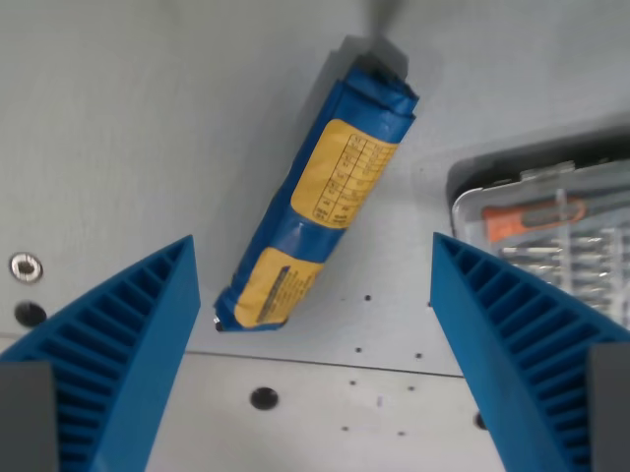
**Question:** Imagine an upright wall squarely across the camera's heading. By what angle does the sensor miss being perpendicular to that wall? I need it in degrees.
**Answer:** Roughly 26°

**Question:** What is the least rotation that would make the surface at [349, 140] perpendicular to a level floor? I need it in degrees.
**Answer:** Roughly 69°

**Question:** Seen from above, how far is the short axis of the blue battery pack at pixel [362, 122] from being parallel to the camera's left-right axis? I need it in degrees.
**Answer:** Roughly 30°

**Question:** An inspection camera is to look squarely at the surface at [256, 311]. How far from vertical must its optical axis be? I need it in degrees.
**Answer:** Roughly 5°

